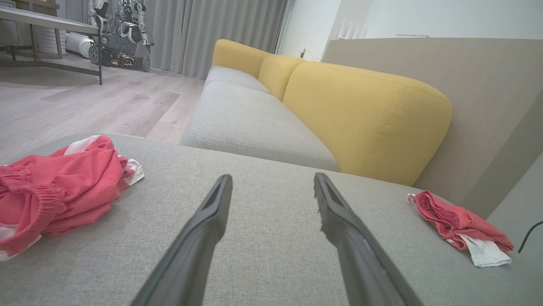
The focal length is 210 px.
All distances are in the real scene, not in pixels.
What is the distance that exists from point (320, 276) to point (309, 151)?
1.742 feet

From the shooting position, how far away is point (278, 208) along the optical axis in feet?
1.10

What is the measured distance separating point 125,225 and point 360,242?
265 millimetres

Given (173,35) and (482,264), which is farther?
(173,35)

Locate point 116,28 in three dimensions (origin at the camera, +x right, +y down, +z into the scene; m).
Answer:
(-2.036, -1.749, 2.597)

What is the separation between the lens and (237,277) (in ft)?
0.72

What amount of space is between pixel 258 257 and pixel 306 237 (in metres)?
0.08

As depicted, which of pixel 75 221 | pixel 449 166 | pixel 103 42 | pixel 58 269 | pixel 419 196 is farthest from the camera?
pixel 103 42

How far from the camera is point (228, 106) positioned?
87.9 cm

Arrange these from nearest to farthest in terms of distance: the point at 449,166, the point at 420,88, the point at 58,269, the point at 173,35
the point at 58,269, the point at 420,88, the point at 449,166, the point at 173,35

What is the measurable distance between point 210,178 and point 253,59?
2.65 m

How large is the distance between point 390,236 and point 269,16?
12.372ft

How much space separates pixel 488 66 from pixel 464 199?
461 mm

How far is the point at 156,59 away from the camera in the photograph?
10.350 ft

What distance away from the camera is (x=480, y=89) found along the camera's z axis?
679 mm

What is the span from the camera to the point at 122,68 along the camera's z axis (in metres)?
2.57

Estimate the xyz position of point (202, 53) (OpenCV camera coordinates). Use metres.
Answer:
(-1.109, -1.732, 3.269)

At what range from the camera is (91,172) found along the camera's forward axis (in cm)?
22.4

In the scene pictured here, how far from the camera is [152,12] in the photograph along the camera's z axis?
2881 mm

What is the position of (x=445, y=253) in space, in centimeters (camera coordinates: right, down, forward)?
(30.7, 16.1, 35.4)

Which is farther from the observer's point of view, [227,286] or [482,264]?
[482,264]

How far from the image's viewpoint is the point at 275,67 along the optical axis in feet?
6.59
